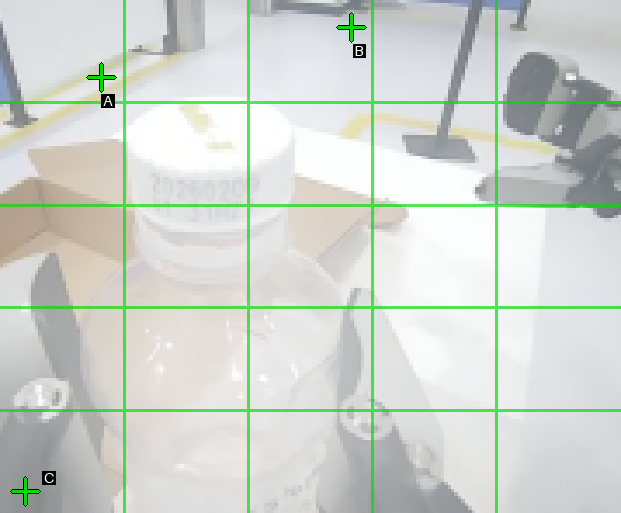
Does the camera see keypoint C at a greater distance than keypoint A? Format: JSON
{"result": false}

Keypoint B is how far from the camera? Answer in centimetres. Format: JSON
{"result_cm": 412}

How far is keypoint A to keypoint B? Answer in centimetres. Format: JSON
{"result_cm": 211}

